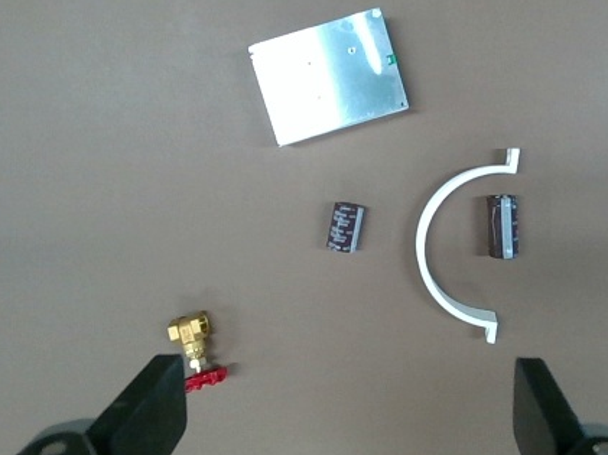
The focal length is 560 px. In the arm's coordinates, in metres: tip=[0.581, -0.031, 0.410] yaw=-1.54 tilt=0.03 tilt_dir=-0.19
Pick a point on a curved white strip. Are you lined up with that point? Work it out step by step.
Curved white strip: at (484, 318)
Spot straight below the gripper: (372, 212)
Offset right in the image ≈ 0.113 m
Offset up in the image ≈ -0.110 m
Image right, in the arm's axes = (cos(yaw), sin(yaw)) = (cos(-1.54), sin(-1.54)) = (0.031, -1.000)
Image up, in the arm's axes = (-sin(yaw), cos(yaw)) = (1.000, 0.031)
Move = offset right · image right + offset up · image up = 0.113 · (0.031, -1.000) + (-0.110) · (1.000, 0.031) = (-0.106, -0.116) m
Target = tip + move = (0.581, -0.031) + (-0.106, -0.116) = (0.475, -0.147) m
Length of the move = √((-0.106)² + (-0.116)²) = 0.157 m
Lined up (within 0.02 m)? 0.157 ≥ 0.02, so no
